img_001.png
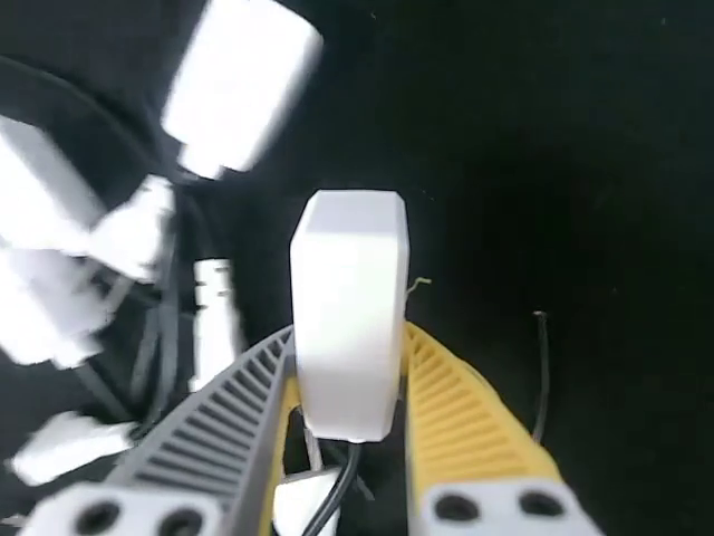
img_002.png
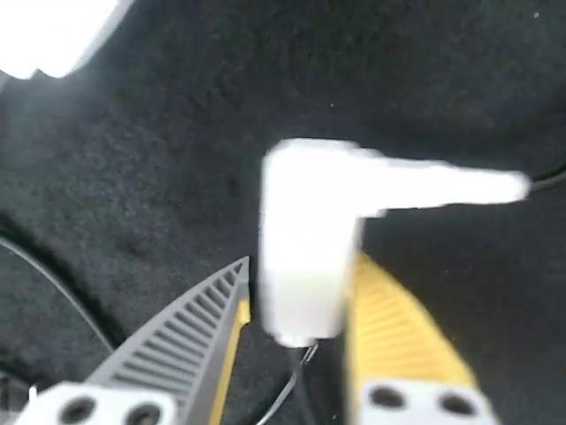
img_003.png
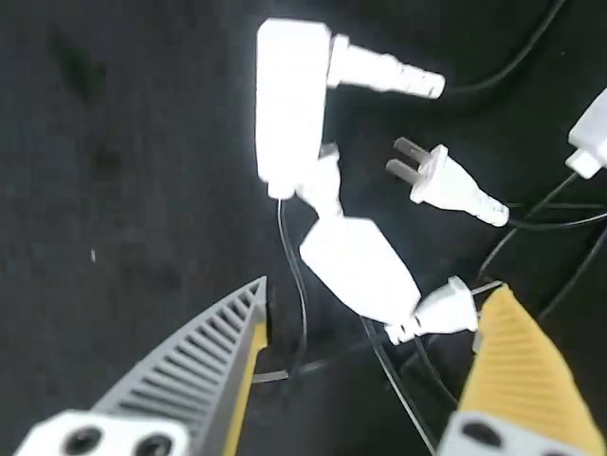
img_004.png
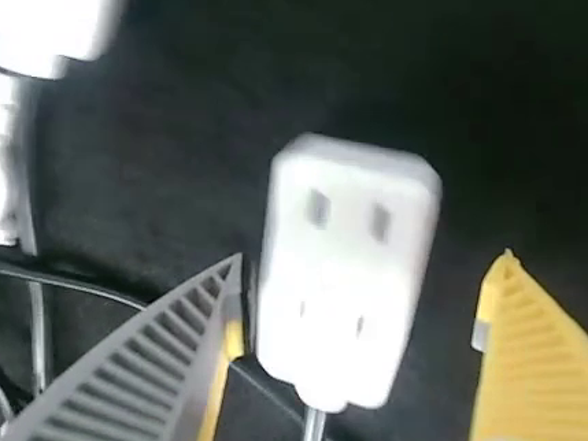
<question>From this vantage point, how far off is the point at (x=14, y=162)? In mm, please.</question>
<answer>152</answer>
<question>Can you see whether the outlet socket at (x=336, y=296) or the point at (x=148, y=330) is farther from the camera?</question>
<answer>outlet socket at (x=336, y=296)</answer>
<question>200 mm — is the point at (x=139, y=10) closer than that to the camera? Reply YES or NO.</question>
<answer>YES</answer>
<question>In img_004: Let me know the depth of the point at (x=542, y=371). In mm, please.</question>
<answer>96</answer>
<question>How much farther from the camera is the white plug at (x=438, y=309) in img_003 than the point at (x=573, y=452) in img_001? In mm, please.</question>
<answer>41</answer>
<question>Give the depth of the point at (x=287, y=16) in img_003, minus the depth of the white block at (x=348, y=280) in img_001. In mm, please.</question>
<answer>57</answer>
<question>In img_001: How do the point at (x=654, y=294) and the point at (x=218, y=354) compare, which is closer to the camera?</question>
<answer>point at (x=654, y=294)</answer>
